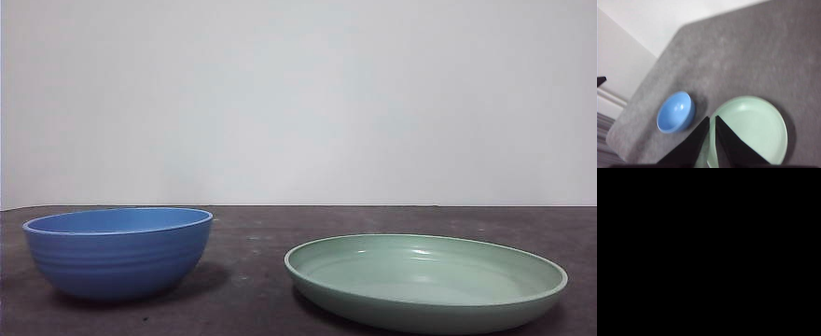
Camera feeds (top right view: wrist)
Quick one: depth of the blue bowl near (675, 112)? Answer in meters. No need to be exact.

Approximately 0.55 meters.

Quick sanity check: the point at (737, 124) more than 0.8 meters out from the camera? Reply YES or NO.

NO.

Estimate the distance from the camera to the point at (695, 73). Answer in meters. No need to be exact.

The depth is 0.64 meters.

